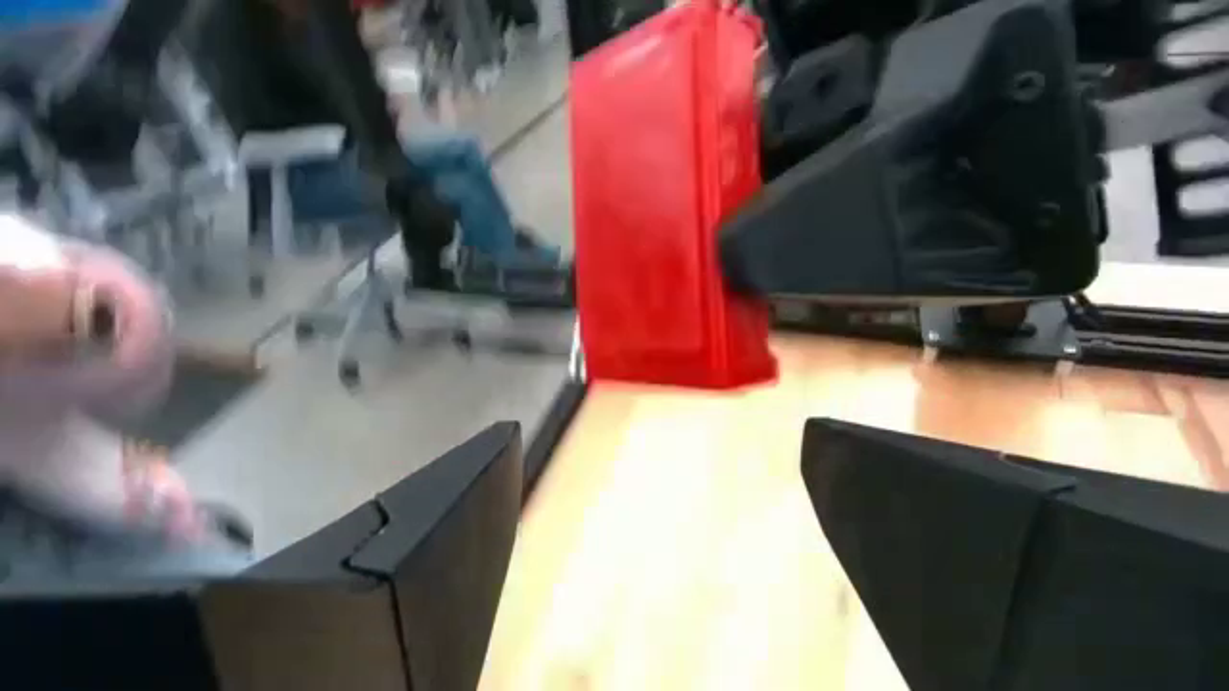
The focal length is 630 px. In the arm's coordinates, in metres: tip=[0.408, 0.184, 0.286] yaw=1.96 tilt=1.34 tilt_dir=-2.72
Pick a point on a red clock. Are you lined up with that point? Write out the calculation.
Red clock: at (669, 202)
Spot straight below the gripper: (673, 449)
Offset right in the image ≈ 0.002 m
Offset up in the image ≈ 0.016 m
Image right, in the arm's axes = (cos(yaw), sin(yaw)) = (cos(1.96), sin(1.96)) = (-0.379, 0.925)
Image up, in the arm's axes = (-sin(yaw), cos(yaw)) = (-0.925, -0.379)
Move = offset right × image right + offset up × image up = 0.002 × (-0.379, 0.925) + 0.016 × (-0.925, -0.379) = (-0.016, -0.004) m
New position = tip + move = (0.408, 0.184) + (-0.016, -0.004) = (0.392, 0.180) m
Length of the move = √((-0.016)² + (-0.004)²) = 0.016 m
Lined up (within 0.02 m)? 0.016 < 0.02, so yes
